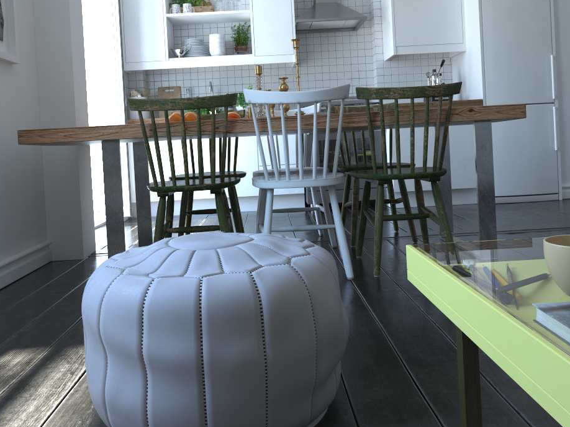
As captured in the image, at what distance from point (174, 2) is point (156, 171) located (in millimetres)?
1708

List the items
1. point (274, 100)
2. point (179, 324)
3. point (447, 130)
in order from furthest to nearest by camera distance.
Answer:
point (447, 130)
point (274, 100)
point (179, 324)

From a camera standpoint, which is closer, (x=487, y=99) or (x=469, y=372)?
(x=469, y=372)

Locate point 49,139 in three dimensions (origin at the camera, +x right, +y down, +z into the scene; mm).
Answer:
(-1018, -317, 2328)

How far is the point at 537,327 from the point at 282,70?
18.4 ft

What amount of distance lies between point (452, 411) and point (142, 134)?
5.42ft

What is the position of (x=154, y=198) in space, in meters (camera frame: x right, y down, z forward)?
(-1.15, -0.14, 4.84)

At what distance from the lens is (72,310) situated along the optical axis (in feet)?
7.05

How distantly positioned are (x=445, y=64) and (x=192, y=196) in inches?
121

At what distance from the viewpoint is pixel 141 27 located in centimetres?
477

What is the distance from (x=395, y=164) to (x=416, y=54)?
235 cm

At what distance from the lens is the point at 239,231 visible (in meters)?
3.07

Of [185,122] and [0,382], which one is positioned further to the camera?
[185,122]

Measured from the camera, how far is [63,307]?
2193 mm

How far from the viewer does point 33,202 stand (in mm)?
2930

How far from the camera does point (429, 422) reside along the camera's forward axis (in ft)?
3.98

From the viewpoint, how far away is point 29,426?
1.27 m

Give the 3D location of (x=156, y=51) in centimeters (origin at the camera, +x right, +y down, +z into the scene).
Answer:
(-116, -146, 480)

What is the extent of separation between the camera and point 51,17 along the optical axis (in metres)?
2.96

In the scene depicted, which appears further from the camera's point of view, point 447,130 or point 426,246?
point 426,246

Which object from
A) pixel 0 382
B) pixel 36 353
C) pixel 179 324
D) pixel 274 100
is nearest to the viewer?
pixel 179 324

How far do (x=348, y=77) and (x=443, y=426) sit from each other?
4.44 meters

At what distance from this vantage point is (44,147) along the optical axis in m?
3.05
